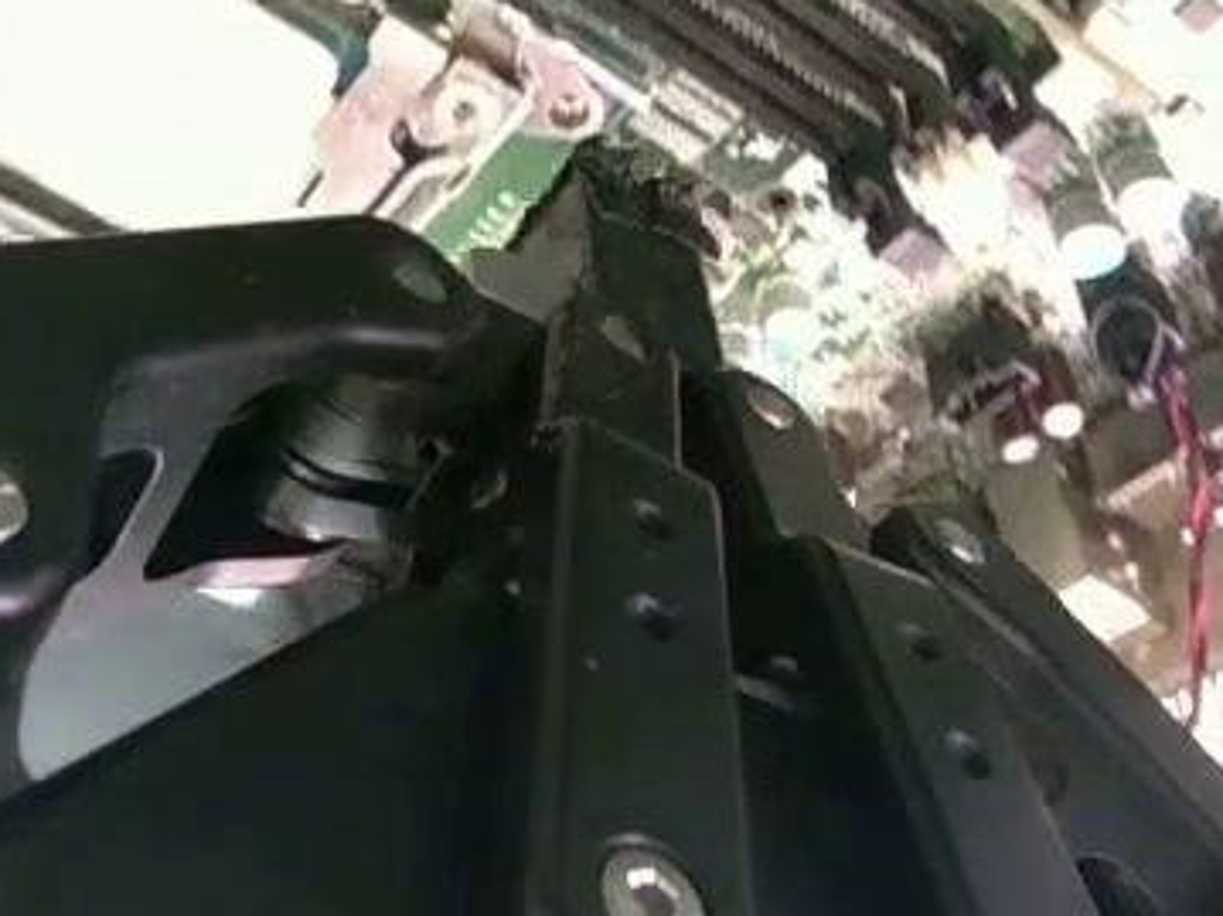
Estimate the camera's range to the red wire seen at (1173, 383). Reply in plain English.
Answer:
I'd say 7.0 inches.
